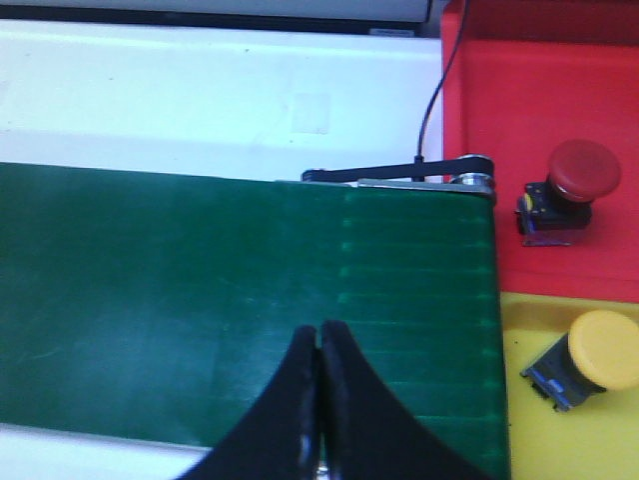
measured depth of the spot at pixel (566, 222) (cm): 31
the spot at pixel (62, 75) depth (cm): 43
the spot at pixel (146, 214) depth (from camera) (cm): 29
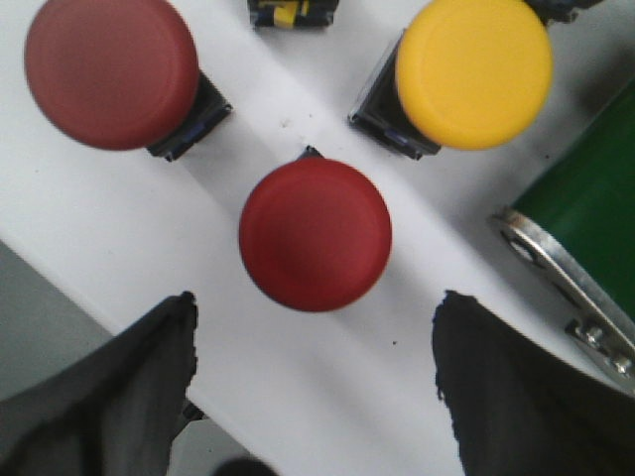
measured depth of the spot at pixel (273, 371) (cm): 20
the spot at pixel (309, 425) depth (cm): 20
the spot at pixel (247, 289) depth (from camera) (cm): 20
